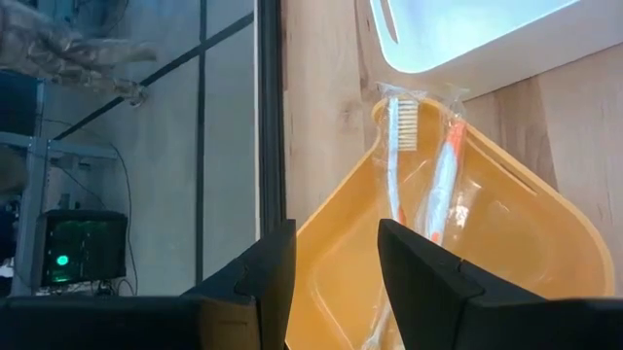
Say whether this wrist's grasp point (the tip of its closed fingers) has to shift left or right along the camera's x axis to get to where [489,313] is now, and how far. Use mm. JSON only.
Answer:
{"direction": "right", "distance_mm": 19}

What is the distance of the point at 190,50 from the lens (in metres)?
2.147

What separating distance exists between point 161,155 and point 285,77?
2.146 m

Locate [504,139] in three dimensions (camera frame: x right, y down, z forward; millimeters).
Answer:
(132, -27, 216)

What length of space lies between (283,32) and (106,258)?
2.557 meters

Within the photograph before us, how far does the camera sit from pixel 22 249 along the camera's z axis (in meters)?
2.121

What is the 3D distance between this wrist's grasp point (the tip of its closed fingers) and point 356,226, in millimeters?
162

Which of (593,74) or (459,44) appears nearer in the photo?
(593,74)

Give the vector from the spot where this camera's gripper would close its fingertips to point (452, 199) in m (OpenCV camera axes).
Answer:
(0.063, -0.007, 0.057)

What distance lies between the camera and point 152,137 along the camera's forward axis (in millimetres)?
2334

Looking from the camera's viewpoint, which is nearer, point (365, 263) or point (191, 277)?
point (365, 263)

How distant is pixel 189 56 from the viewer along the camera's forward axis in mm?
2145

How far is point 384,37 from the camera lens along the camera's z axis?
0.196m

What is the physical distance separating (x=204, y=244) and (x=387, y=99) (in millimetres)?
1804

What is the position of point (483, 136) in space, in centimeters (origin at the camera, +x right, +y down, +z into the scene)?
(8.5, -2.1, 15.6)

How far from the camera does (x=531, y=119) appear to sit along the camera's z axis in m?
0.207

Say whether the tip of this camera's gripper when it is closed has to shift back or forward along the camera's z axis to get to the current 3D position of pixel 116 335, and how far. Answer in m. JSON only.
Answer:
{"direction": "back", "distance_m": 0.075}

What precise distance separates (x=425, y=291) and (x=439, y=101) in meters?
0.115

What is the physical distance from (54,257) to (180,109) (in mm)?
1304

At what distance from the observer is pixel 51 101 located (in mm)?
3861

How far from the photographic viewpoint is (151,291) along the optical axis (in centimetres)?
209.4

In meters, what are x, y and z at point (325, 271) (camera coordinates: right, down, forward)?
(0.011, 0.084, 0.282)

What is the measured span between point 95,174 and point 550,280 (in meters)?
3.480

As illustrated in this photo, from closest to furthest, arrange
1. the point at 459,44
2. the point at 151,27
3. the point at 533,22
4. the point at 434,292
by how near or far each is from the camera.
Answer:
1. the point at 434,292
2. the point at 533,22
3. the point at 459,44
4. the point at 151,27

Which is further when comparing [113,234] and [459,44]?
[113,234]

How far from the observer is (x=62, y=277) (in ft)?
6.929

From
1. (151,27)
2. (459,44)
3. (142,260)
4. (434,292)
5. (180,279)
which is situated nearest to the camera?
(434,292)
